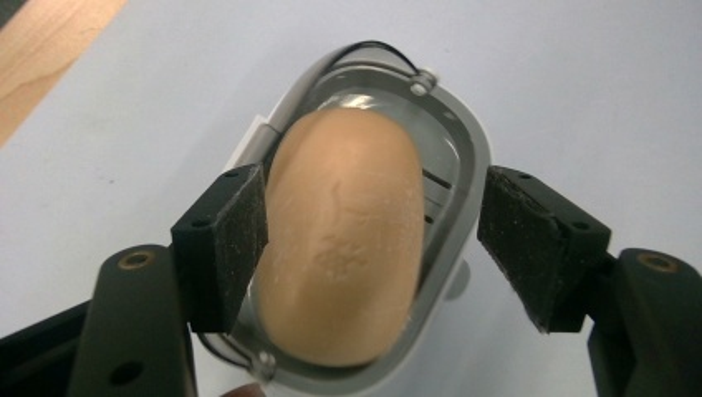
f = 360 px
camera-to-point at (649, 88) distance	19 cm.
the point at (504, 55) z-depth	19 cm.
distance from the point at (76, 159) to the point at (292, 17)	13 cm.
